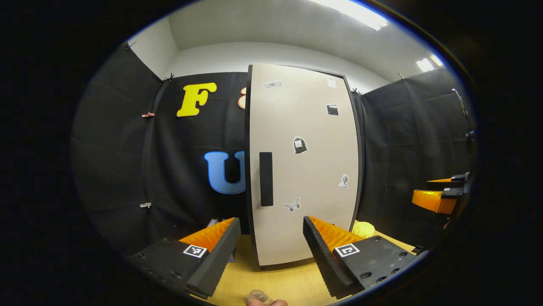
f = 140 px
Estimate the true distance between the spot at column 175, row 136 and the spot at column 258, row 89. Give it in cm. 70 cm
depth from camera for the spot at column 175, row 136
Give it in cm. 74 cm
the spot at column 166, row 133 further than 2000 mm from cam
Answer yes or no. no
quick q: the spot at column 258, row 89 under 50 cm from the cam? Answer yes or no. yes
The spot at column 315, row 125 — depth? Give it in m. 0.38 m
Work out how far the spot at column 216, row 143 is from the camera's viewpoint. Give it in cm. 80 cm
